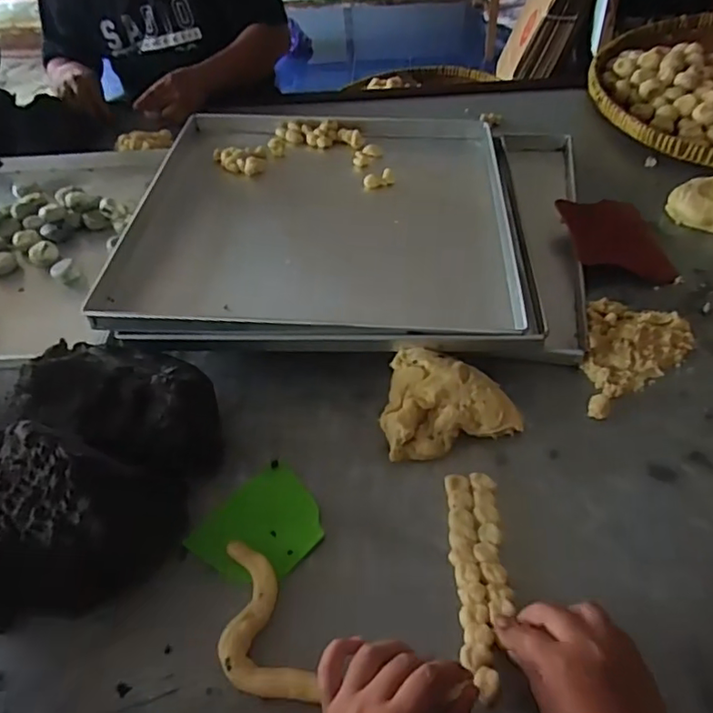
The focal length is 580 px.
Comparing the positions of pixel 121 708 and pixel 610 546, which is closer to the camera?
pixel 121 708

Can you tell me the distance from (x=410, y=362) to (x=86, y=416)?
0.340 m

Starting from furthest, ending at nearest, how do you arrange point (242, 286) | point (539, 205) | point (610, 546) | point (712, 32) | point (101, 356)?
point (712, 32) > point (539, 205) > point (242, 286) > point (101, 356) > point (610, 546)

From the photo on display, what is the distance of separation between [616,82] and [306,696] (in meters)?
1.117

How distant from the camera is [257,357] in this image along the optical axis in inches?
28.43

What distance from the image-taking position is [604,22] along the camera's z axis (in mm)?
2085

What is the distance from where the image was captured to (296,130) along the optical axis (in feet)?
3.181

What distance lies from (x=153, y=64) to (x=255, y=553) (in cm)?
121.2

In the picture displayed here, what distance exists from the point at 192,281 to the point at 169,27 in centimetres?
83.0

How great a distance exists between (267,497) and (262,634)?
0.434 ft

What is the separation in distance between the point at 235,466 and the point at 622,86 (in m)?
0.975

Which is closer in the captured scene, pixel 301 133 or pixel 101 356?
pixel 101 356

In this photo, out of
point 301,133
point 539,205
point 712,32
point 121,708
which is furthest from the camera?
point 712,32

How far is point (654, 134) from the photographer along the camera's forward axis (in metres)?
0.949

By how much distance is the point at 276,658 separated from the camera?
0.482m

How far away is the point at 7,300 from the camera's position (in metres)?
0.828

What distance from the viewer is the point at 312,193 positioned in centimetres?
87.1

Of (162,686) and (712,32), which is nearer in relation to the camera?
(162,686)

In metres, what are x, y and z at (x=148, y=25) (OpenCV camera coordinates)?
(-0.443, -0.706, 1.245)

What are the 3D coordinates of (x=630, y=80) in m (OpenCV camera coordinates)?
(0.500, -0.503, 1.066)

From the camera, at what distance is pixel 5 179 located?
1.062m

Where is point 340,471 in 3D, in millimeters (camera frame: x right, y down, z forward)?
(-16, 119, 605)

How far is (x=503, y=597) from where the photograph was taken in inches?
19.51
